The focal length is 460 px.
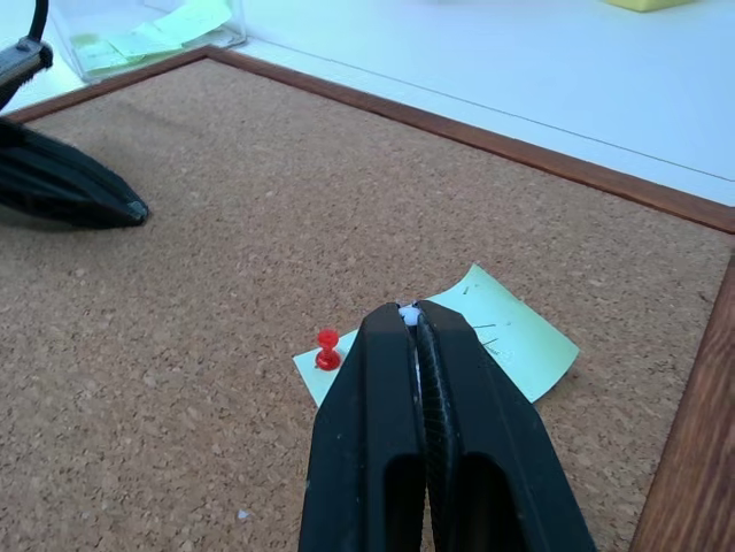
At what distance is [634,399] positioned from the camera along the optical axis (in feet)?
0.431

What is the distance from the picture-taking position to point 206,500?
0.375ft

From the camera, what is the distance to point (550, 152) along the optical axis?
227 millimetres

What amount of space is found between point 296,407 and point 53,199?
0.134m

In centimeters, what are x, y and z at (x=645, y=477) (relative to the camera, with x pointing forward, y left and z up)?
(11.6, -7.3, -5.2)

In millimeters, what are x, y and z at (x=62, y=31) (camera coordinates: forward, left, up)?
(372, 248, 204)

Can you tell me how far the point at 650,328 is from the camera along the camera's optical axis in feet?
0.491

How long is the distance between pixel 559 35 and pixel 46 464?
0.468m

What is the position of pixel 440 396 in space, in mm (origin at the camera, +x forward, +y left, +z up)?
(70, -12, -18)

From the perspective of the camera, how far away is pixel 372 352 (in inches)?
2.98

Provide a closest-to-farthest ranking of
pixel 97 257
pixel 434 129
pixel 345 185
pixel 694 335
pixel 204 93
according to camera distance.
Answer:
pixel 694 335 < pixel 97 257 < pixel 345 185 < pixel 434 129 < pixel 204 93

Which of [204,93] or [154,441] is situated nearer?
[154,441]

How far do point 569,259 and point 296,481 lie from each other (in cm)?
12.8

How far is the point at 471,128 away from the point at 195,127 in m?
0.158

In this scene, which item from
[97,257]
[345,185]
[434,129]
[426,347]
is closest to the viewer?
[426,347]

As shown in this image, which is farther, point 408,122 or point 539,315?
point 408,122

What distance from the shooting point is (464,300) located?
0.159 meters

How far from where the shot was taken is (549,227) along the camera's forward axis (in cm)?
18.9

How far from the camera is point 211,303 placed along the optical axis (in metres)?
0.163

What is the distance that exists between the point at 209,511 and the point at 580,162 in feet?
0.701

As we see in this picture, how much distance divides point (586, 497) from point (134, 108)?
310 millimetres

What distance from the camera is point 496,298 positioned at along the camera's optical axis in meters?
0.157

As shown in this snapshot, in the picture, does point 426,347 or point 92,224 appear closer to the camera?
point 426,347
